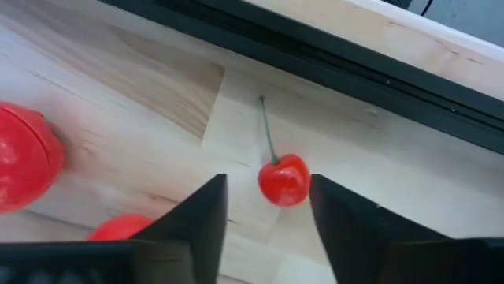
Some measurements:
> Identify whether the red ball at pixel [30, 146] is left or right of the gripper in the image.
Left.
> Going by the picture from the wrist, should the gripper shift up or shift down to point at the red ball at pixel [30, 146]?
Up.
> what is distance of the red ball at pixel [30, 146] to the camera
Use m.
Roughly 0.118 metres.
